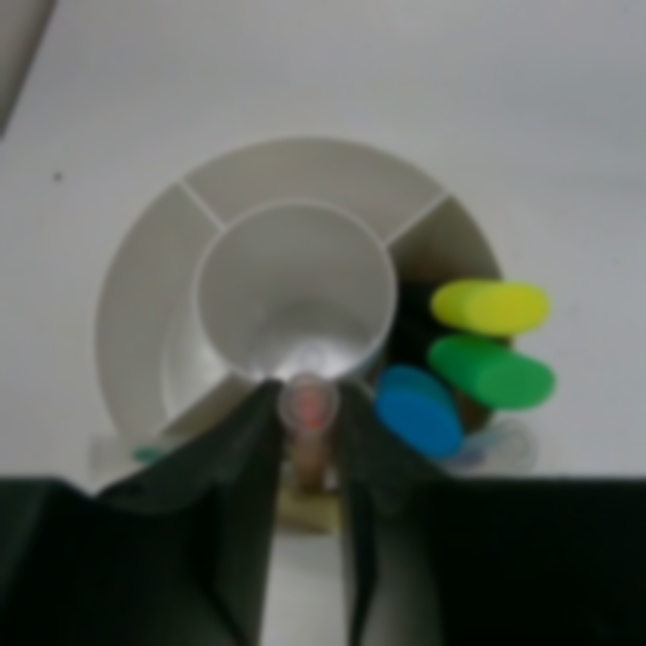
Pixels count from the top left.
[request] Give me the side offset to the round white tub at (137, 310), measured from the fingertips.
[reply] left: 6.8 centimetres
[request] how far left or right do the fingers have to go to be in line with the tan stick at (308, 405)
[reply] right: 0.1 centimetres
